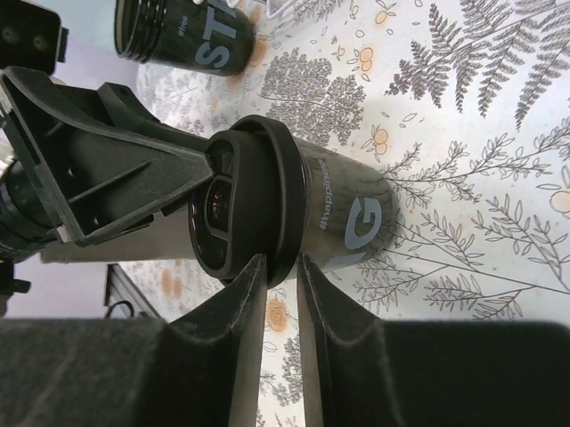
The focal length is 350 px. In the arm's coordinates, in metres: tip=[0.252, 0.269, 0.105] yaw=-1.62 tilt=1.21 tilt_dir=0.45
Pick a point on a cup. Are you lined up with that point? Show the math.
Cup: at (205, 37)
Where the gripper would land if lowered straight down: (284, 262)
Gap right in the picture ≈ -0.154 m
Gap up in the picture ≈ 0.192 m
Picture right, in the arm's axes = (cos(yaw), sin(yaw)) = (cos(-1.62), sin(-1.62)) = (-0.049, -0.999)
Picture up, in the arm's axes = (-sin(yaw), cos(yaw)) = (0.999, -0.049)
Move = gap right × picture right + gap up × picture up = -0.154 × (-0.049, -0.999) + 0.192 × (0.999, -0.049) = (0.199, 0.144) m
Goal = tip + move = (0.252, 0.269) + (0.199, 0.144) = (0.451, 0.413) m
Length of the move = √(0.199² + 0.144²) = 0.246 m
Lined up (within 0.02 m)? 0.246 ≥ 0.02, so no
